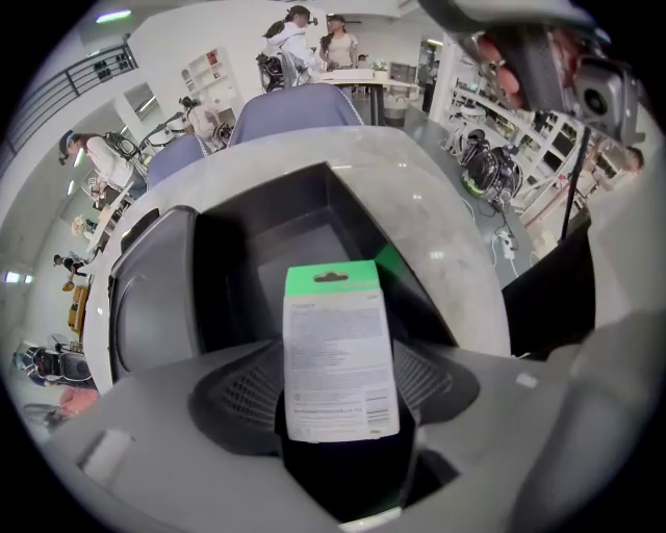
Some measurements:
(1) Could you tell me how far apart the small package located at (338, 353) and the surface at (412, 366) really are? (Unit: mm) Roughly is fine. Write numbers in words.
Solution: Forty-five millimetres.
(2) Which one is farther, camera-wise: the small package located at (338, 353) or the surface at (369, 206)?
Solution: The surface at (369, 206).
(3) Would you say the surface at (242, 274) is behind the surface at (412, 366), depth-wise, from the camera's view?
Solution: Yes.
